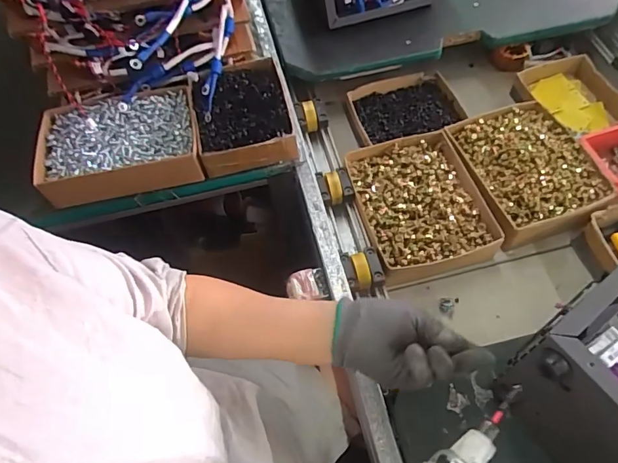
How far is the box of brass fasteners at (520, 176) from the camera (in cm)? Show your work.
Edges: (504, 107), (564, 232)
True size ≈ 20.5 cm
Apparent size = √((564 - 504)² + (232 - 107)²) = 139 px
Focal length ≈ 440 px
Distance = focal length × true size / apparent size = 440 × 20.5 / 139 = 64.9 cm
